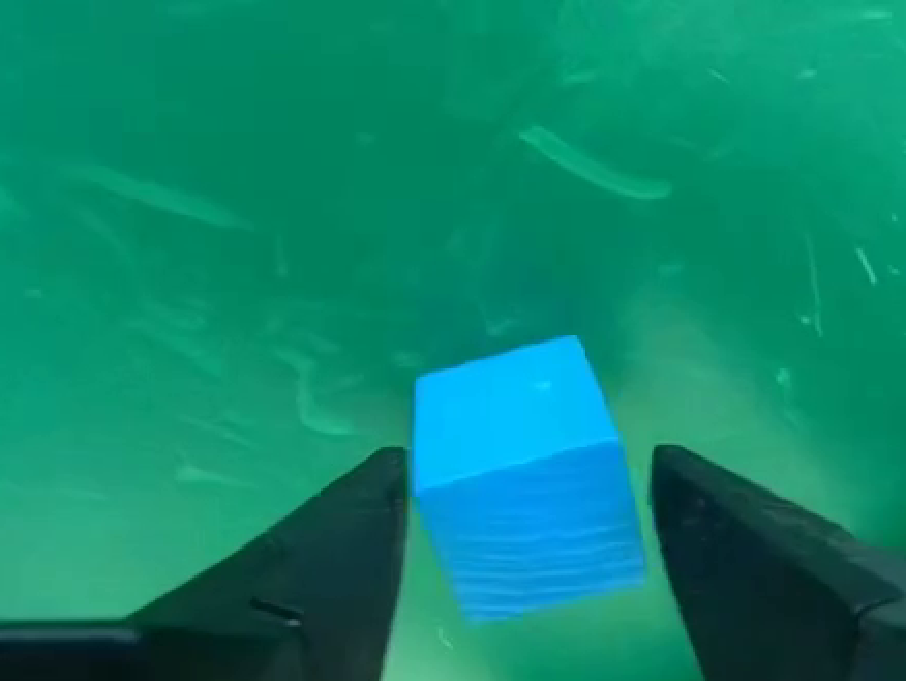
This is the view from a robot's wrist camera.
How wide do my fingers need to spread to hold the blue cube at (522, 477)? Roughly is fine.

3 centimetres.

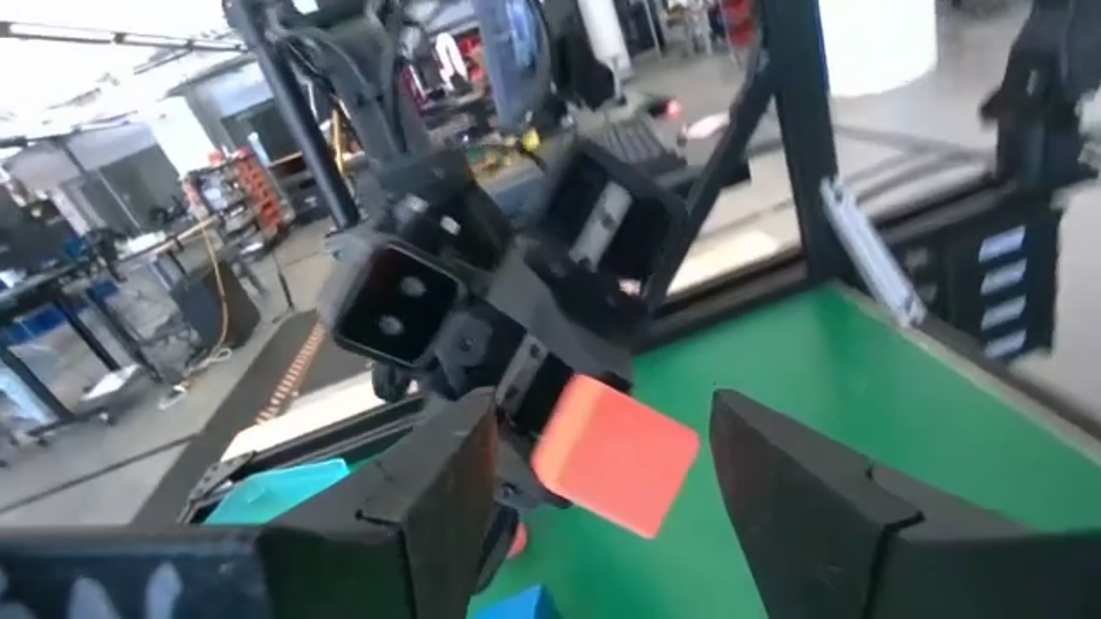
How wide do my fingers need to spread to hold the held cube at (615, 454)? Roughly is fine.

4 centimetres.

